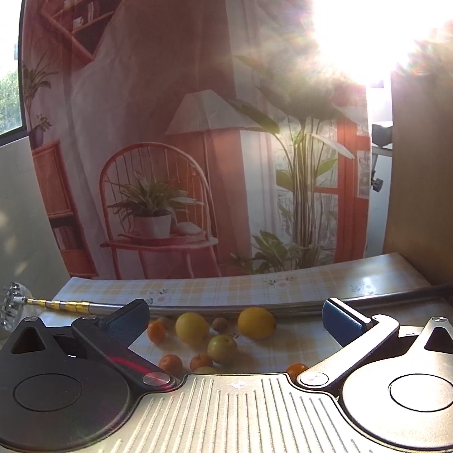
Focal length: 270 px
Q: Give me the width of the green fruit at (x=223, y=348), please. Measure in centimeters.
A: 4.6 cm
